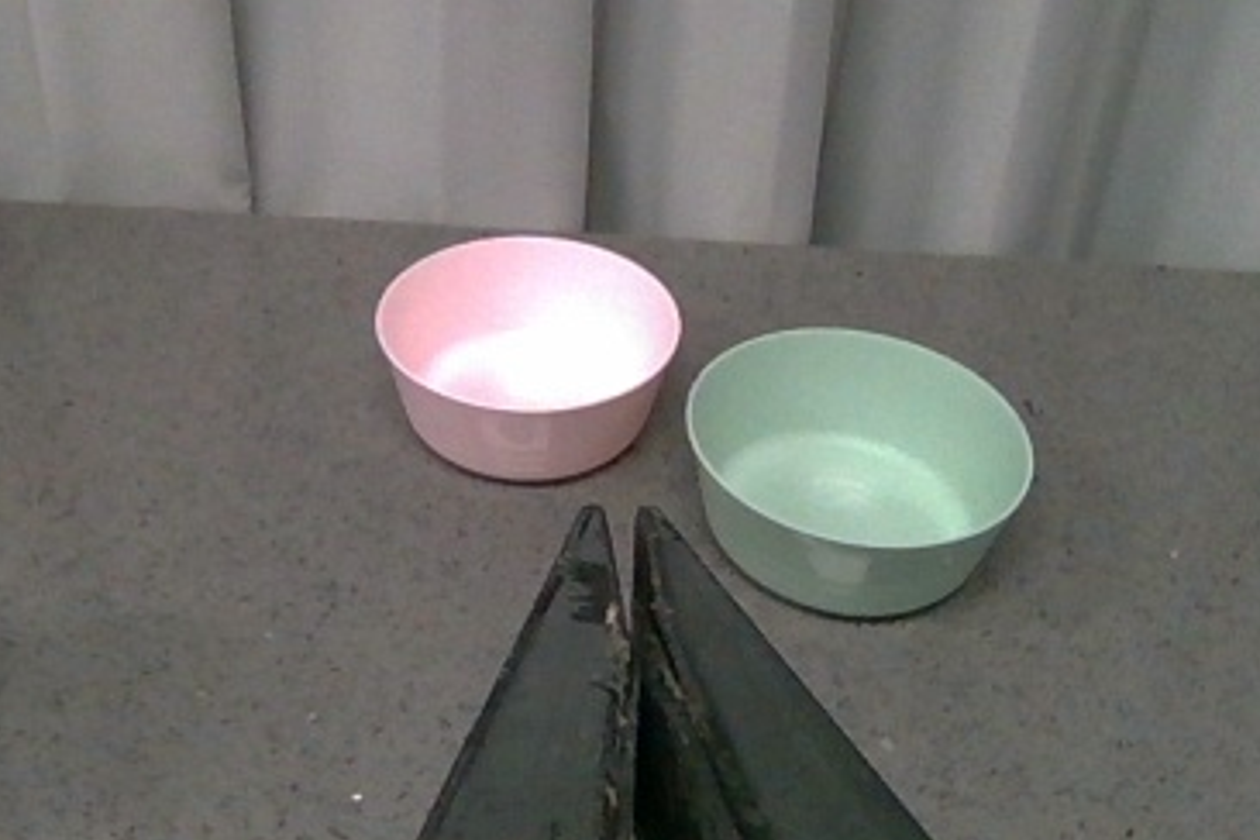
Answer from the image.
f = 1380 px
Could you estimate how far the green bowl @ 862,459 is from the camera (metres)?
0.531 m, roughly.
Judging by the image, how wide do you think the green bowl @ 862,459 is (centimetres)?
Looks like 11.6 cm.
